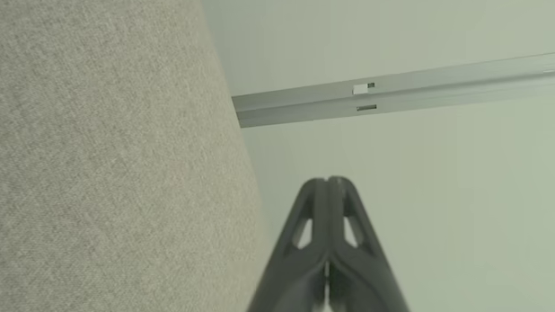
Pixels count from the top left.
point (229,40) camera depth (millimeters):
725
measured distance point (509,41) to point (532,83) (millimeters):
85
depth gap point (540,284) vs point (409,85) (millimeters):
158
measured depth of point (532,83) (millimeters):
663
point (509,41) behind point (160,193) (depth) (millimeters):
360
point (403,75) depth value (millimeters):
694
Euclidean point (229,40)–point (160,193) (millimeters):
499
